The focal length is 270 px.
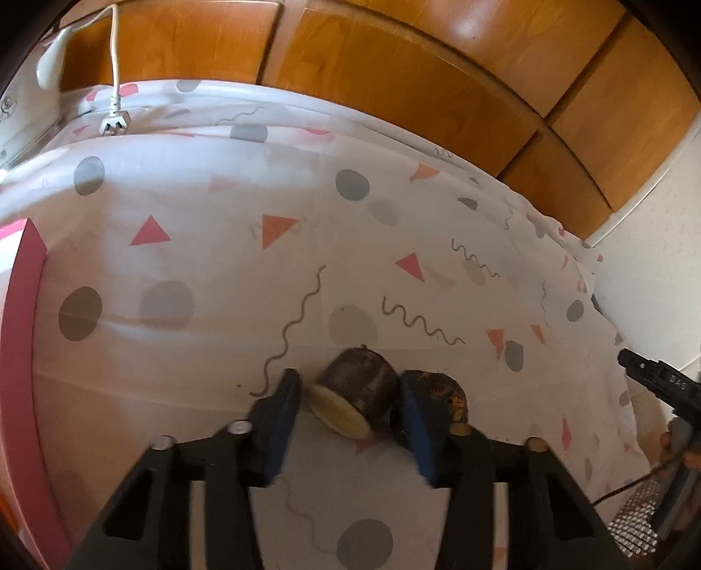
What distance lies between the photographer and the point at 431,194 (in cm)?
23.8

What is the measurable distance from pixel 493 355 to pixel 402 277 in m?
0.096

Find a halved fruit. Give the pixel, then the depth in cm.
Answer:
[355, 395], 10.0 cm

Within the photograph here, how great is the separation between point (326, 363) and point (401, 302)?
0.232 ft

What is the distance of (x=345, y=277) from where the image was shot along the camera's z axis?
16.9cm

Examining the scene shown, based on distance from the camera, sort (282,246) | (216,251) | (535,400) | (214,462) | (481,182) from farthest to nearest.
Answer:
(481,182)
(535,400)
(282,246)
(216,251)
(214,462)

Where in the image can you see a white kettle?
[22,105]

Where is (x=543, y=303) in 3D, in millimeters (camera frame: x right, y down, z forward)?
(229, -2, 258)

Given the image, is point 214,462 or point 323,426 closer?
point 214,462

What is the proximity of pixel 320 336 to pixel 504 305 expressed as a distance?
0.186m

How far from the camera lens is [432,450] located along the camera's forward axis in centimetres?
6.9

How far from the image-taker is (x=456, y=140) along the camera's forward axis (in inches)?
12.23

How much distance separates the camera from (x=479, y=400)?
162mm

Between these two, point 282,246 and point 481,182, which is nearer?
point 282,246

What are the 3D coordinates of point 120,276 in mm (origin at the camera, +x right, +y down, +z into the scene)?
(-124, -16, 107)

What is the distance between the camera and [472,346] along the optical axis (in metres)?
0.185

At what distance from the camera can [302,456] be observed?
0.107 meters

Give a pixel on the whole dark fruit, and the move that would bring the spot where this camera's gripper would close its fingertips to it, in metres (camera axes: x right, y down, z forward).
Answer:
[438, 390], offset (0.046, 0.008, -0.005)

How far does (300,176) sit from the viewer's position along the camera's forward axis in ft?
0.631

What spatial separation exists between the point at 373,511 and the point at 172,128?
0.334 meters
